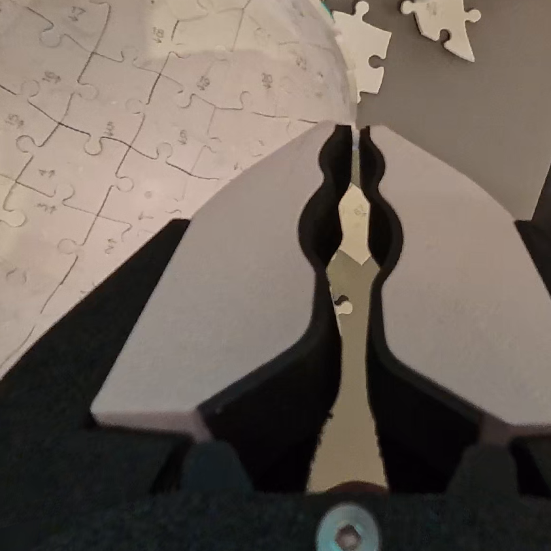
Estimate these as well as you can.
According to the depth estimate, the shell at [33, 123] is 183 mm from the camera.
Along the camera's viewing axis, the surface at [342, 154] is 113 mm out.
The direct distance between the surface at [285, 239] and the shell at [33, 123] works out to 132 mm.
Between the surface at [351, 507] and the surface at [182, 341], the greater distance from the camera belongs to the surface at [182, 341].
